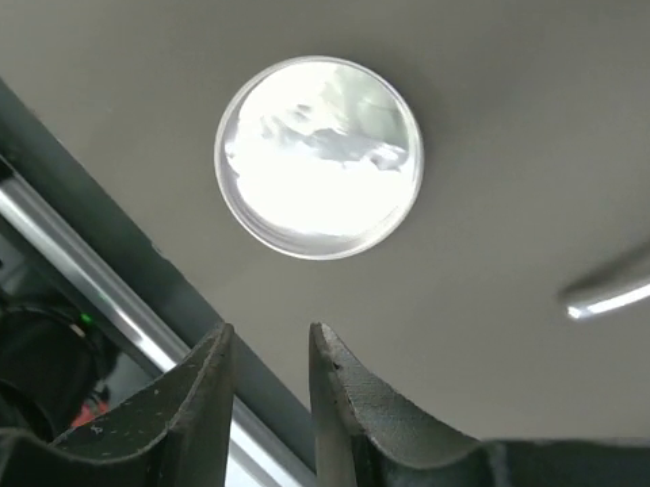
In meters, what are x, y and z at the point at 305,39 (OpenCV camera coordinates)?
(-0.008, -0.082, 0.216)

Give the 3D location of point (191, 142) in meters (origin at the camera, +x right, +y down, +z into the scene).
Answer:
(-0.059, -0.045, 0.233)

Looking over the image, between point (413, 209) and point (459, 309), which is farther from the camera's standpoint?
point (459, 309)

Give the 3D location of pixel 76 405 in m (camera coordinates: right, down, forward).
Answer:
(-0.114, 0.074, 0.232)

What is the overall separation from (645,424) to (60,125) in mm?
336

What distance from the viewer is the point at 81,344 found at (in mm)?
249

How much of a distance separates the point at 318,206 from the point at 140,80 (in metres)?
0.094

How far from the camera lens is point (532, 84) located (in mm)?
223

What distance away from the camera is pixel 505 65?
0.724 feet

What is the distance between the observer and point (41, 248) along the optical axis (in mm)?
252

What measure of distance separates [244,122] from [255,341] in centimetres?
11.5

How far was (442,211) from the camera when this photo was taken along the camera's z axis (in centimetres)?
24.6

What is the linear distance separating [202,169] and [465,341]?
156 millimetres

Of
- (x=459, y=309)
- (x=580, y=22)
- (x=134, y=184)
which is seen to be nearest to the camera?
(x=580, y=22)

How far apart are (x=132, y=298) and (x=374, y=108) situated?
6.20 inches

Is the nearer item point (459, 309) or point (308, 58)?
point (308, 58)

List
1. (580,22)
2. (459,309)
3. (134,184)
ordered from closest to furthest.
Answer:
(580,22) < (134,184) < (459,309)

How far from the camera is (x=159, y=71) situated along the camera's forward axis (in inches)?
8.70

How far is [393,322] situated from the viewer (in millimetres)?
271

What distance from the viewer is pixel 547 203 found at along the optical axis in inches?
9.62

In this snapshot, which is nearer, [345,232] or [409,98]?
[409,98]

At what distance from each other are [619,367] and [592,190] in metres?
0.102

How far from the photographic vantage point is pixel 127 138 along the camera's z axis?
23.2cm
